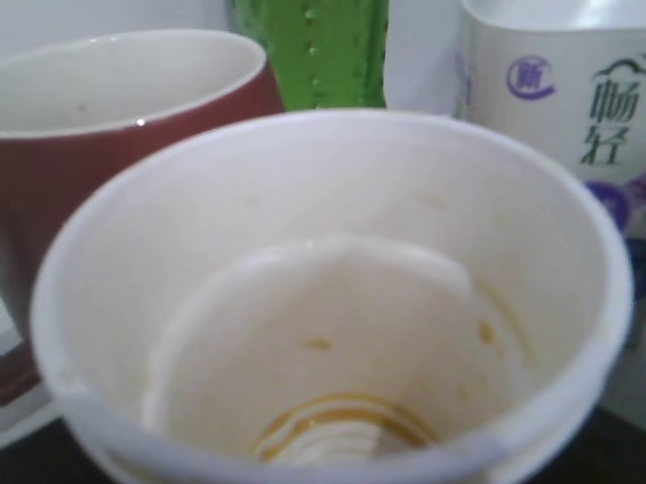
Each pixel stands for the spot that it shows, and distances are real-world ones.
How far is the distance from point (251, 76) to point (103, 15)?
0.178 m

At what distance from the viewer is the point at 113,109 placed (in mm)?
153

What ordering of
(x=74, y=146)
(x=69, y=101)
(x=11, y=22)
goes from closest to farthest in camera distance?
(x=74, y=146)
(x=69, y=101)
(x=11, y=22)

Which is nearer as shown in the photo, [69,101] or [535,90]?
[535,90]

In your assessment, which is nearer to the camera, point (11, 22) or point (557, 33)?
point (557, 33)

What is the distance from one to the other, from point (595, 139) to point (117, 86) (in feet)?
0.433

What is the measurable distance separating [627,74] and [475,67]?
0.030m

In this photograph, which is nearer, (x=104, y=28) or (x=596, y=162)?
(x=596, y=162)

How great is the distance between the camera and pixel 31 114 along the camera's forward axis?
0.139m

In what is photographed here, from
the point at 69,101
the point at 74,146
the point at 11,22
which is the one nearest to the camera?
the point at 74,146

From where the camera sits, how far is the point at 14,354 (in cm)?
13.8

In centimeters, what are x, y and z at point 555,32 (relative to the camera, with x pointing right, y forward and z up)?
(4.6, 9.9, 3.8)

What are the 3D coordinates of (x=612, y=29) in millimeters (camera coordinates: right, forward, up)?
(55, 96, 38)

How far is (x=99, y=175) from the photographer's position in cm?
9.6

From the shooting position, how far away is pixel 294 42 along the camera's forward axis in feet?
0.550

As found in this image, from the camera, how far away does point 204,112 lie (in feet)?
0.330

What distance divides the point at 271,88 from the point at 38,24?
187mm

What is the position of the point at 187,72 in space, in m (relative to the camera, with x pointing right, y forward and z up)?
(-0.041, 0.151, 0.046)

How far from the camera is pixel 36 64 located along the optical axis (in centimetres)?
14.4

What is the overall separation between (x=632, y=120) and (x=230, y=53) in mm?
101

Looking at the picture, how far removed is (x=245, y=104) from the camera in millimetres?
110

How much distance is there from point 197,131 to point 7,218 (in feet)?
0.153

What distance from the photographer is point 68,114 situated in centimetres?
14.7
